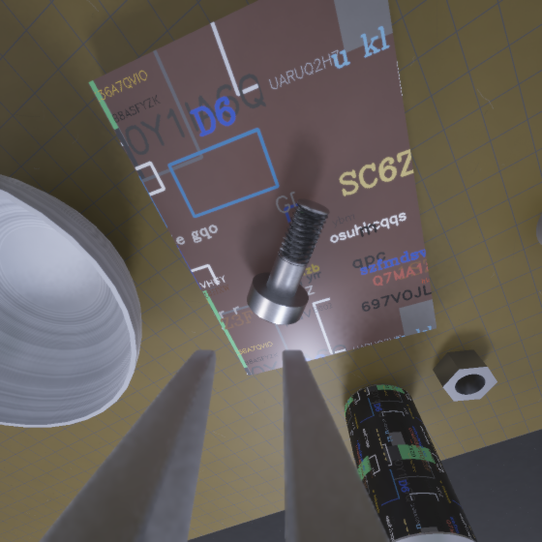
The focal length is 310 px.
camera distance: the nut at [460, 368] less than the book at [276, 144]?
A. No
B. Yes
A

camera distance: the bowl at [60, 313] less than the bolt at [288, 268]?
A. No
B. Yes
A

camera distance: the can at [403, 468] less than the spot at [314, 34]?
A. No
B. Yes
A

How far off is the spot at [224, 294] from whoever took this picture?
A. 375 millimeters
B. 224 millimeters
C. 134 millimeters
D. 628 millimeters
B

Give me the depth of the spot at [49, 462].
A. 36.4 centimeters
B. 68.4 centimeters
A

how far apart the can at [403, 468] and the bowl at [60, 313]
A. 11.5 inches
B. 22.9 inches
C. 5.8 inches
A

